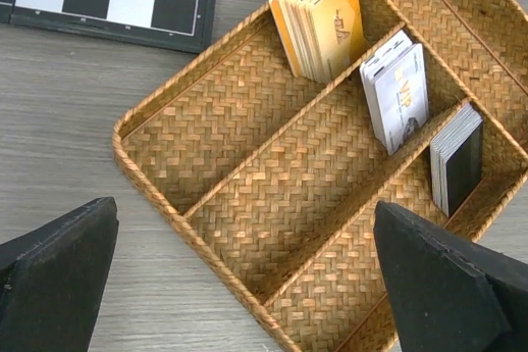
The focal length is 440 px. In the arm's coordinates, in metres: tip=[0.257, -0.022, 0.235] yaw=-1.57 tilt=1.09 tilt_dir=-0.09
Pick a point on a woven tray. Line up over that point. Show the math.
Woven tray: pixel (279, 207)
Where the gripper would land: (195, 231)
Offset right in the picture ~ 0.071 m
Offset up in the picture ~ 0.021 m
Picture right, in the arm's axes = (cos(yaw), sin(yaw)) = (cos(-1.57), sin(-1.57)) = (0.001, -1.000)
Picture up, in the arm's axes = (-sin(yaw), cos(yaw)) = (1.000, 0.001)
Move = offset right * picture right + offset up * picture up = 0.071 * (0.001, -1.000) + 0.021 * (1.000, 0.001) = (0.021, -0.071) m
New position = tip + move = (0.257, -0.022) + (0.021, -0.071) = (0.278, -0.093) m
Distance to move = sqrt(0.021**2 + (-0.071)**2) = 0.074 m
Lined up already (within 0.02 m)? 0.074 >= 0.02, so no
